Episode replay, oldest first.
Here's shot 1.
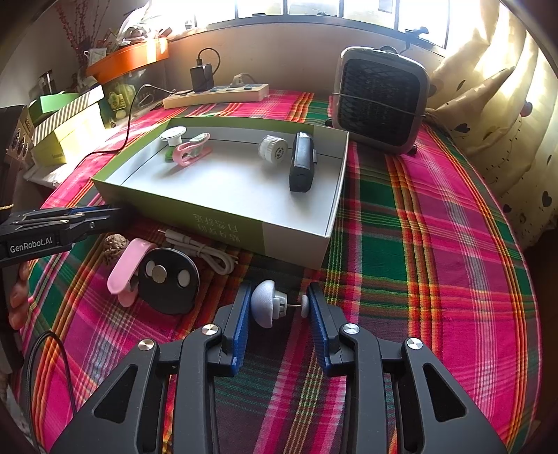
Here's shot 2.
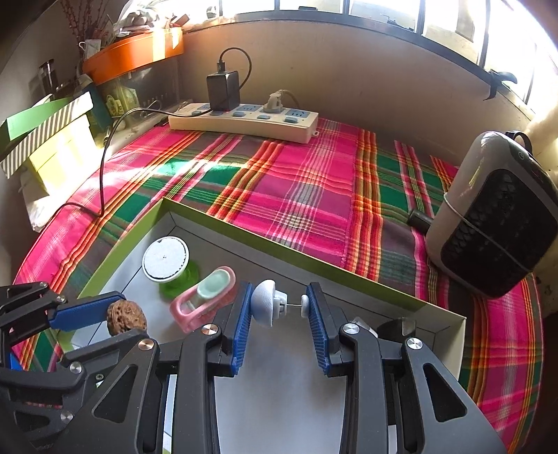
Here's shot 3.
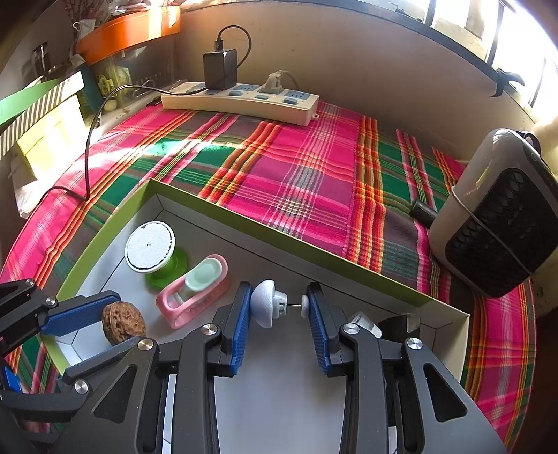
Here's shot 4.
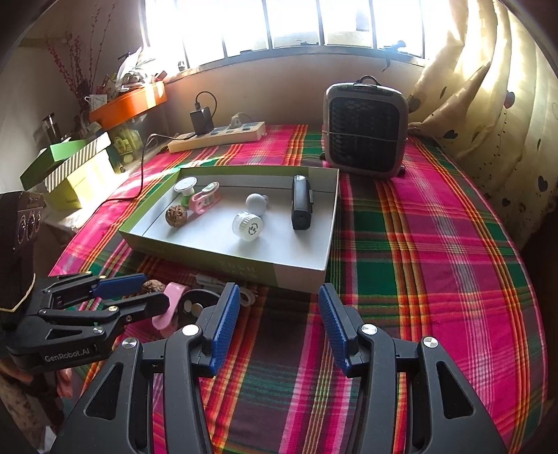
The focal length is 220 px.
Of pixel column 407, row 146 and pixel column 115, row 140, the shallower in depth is pixel column 407, row 146.
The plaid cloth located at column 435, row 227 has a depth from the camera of 20.6cm.
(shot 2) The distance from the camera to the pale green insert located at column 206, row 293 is 11.9cm.
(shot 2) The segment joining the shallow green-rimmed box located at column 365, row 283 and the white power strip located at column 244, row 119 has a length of 27.3cm.
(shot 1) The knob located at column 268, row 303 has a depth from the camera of 10.1cm.
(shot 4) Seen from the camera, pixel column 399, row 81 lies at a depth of 37.8cm.
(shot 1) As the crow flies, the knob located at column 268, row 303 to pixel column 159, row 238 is 11.2cm.
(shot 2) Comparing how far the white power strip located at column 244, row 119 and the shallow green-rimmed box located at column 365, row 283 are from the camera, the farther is the white power strip.
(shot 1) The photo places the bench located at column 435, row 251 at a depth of 14.6cm.
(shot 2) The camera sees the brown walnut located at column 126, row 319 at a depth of 9.4cm.
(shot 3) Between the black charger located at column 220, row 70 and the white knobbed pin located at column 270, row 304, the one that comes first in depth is the white knobbed pin.
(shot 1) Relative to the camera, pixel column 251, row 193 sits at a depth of 18.5cm.
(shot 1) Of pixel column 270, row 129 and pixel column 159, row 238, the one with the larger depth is pixel column 270, row 129.
